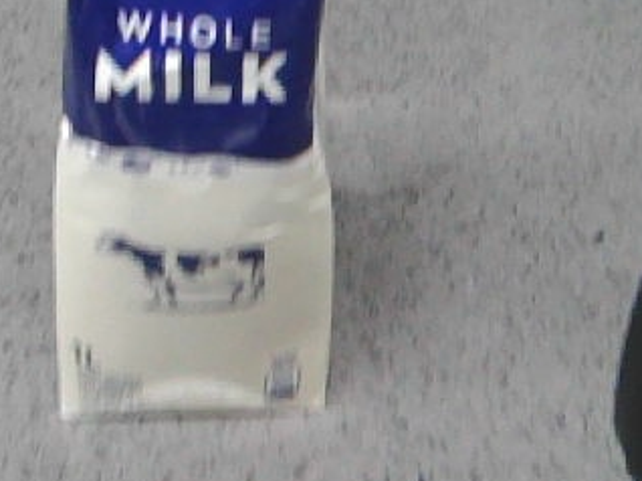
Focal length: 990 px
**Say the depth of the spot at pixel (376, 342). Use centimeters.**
Roughly 30.9 centimeters.

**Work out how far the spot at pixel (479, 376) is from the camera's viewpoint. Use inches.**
Close to 11.9 inches.

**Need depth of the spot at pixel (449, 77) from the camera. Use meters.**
0.406 meters, roughly.

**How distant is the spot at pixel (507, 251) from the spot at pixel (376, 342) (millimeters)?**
That's roughly 62 millimeters.

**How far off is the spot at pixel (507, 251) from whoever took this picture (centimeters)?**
I'd say 34.0 centimeters.

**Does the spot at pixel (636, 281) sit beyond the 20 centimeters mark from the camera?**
Yes.

